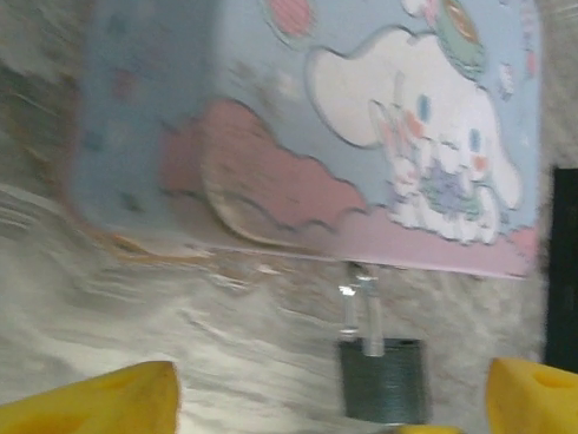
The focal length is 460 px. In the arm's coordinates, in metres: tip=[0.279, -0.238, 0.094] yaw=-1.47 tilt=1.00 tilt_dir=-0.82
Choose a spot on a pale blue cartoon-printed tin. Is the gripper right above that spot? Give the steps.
Pale blue cartoon-printed tin: pixel (312, 92)
Going straight down, the gripper lands at: (133, 340)
Gap right in the image ≈ -0.002 m
Gap up in the image ≈ 0.061 m
Image right, in the arm's axes = (cos(yaw), sin(yaw)) = (cos(-1.47), sin(-1.47)) = (0.101, -0.995)
Image up, in the arm's axes = (-sin(yaw), cos(yaw)) = (0.995, 0.101)
Move = gap right × image right + gap up × image up = -0.002 × (0.101, -0.995) + 0.061 × (0.995, 0.101) = (0.060, 0.008) m
Target = tip + move = (0.279, -0.238) + (0.060, 0.008) = (0.339, -0.230) m
Length of the move = √(0.060² + 0.008²) = 0.061 m
Lined up (within 0.02 m)? 0.061 ≥ 0.02, so no
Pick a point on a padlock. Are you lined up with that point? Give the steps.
Padlock: pixel (385, 390)
Going straight down, the gripper lands at: (133, 340)
Gap right in the image ≈ 0.068 m
Gap up in the image ≈ -0.022 m
Image right, in the arm's axes = (cos(yaw), sin(yaw)) = (cos(-1.47), sin(-1.47)) = (0.101, -0.995)
Image up, in the arm's axes = (-sin(yaw), cos(yaw)) = (0.995, 0.101)
Move = gap right × image right + gap up × image up = 0.068 × (0.101, -0.995) + (-0.022) × (0.995, 0.101) = (-0.015, -0.070) m
Target = tip + move = (0.279, -0.238) + (-0.015, -0.070) = (0.264, -0.308) m
Length of the move = √((-0.015)² + (-0.070)²) = 0.072 m
Lined up (within 0.02 m)? 0.072 ≥ 0.02, so no
